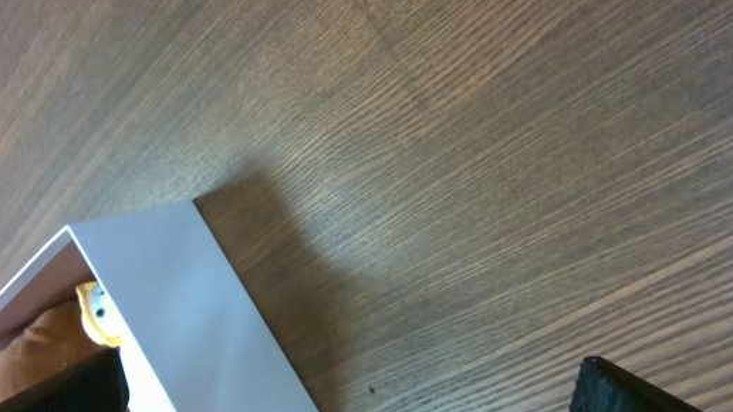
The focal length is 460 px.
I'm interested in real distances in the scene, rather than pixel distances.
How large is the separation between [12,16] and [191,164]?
0.206m

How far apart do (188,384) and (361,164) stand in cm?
15.2

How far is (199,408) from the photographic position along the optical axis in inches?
9.43

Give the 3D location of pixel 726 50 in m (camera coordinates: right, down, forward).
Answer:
(0.153, -0.066, 0.196)

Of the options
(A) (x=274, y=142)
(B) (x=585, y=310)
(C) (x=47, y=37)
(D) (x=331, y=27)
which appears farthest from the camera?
(C) (x=47, y=37)

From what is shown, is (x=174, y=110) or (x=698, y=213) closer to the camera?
(x=698, y=213)

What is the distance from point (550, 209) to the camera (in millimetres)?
232

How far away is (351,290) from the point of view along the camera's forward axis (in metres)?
0.279

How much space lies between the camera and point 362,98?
0.259 m

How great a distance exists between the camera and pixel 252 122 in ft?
0.945

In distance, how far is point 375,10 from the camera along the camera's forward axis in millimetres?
249

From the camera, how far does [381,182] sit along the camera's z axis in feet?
0.860

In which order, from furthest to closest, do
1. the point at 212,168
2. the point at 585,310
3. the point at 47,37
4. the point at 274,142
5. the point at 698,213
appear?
the point at 47,37 → the point at 212,168 → the point at 274,142 → the point at 585,310 → the point at 698,213

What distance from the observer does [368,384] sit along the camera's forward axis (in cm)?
28.5

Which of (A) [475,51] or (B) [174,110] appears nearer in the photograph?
(A) [475,51]

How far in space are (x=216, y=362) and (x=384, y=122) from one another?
16.7 centimetres

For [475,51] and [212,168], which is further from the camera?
[212,168]

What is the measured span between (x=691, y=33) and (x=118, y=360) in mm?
243

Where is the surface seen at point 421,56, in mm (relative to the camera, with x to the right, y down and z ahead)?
(29, -79, 243)

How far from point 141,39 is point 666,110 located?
12.41 inches

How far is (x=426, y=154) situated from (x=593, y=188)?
0.274 ft

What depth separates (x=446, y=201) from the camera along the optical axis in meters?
0.250

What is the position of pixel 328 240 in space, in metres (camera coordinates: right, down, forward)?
(-0.023, 0.021, 0.280)
